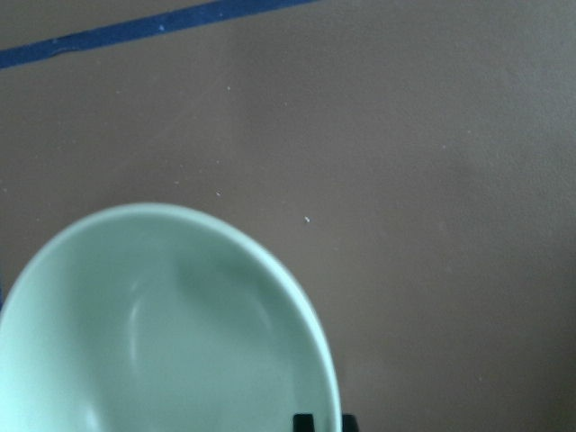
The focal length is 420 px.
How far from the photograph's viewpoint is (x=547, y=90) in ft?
0.563

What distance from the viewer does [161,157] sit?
0.205 m

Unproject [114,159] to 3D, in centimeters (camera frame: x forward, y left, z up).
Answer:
(21.0, 8.8, 2.8)

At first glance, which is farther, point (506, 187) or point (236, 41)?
point (236, 41)

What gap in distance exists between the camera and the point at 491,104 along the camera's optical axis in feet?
0.576

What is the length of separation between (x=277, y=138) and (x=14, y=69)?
150 mm

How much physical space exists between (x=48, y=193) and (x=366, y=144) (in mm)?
165

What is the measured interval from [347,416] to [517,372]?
7.4 centimetres

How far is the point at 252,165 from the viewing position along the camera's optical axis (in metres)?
0.196

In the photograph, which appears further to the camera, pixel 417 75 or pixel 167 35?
pixel 167 35

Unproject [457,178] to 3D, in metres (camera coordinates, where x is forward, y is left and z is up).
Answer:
(0.179, -0.072, 0.015)

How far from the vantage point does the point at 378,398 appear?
0.185m

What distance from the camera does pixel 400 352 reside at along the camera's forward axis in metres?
0.183

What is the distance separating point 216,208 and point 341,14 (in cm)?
10.5

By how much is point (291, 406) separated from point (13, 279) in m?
0.161

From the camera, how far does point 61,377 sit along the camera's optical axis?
18.5 centimetres

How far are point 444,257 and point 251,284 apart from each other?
0.284ft

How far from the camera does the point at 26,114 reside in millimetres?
220

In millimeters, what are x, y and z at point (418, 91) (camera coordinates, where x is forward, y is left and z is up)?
(181, -57, 54)

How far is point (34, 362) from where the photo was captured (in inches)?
7.10
